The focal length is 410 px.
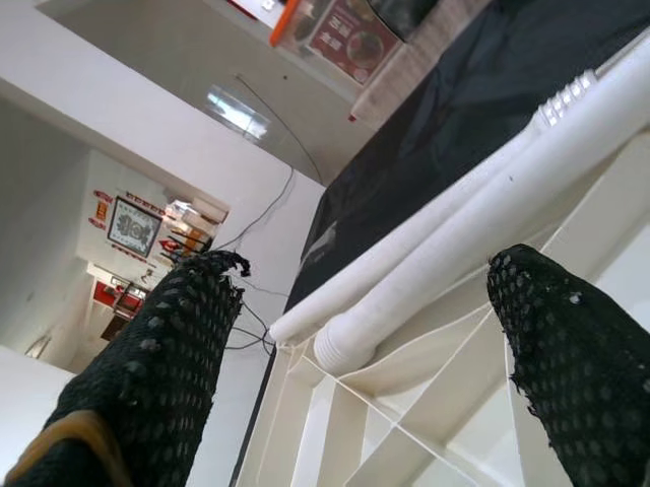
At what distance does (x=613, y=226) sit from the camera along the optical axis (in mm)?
181

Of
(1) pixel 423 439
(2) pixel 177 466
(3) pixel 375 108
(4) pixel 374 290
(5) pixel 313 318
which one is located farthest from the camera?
(3) pixel 375 108

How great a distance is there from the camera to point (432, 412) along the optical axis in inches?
8.41

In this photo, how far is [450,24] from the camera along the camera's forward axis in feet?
2.94

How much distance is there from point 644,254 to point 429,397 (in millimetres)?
119

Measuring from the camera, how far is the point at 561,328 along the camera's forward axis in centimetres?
7.1

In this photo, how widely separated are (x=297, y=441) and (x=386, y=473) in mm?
178

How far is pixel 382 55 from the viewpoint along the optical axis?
101.0 centimetres

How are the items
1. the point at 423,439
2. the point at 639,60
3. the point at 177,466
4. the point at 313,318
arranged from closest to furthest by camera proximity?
the point at 177,466 → the point at 639,60 → the point at 423,439 → the point at 313,318

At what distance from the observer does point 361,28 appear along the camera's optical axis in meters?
0.97

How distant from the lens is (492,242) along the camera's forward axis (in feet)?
0.70

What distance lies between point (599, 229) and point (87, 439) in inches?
8.06

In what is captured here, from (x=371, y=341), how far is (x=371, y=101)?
908 mm

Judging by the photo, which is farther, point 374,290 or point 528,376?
point 374,290

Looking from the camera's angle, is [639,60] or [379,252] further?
[379,252]

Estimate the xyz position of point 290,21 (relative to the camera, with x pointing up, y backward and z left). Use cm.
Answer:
(54.3, -100.9, 8.3)

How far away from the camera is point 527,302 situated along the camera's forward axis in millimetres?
82

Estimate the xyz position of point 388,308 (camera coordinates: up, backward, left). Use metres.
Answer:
(-0.044, -0.265, -0.041)

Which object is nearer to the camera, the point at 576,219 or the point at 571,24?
the point at 576,219

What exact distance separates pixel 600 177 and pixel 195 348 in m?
0.19

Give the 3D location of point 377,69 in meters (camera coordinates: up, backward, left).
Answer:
(0.438, -1.041, -0.135)

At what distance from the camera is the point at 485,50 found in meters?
0.47

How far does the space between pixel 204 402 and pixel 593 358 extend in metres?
0.07
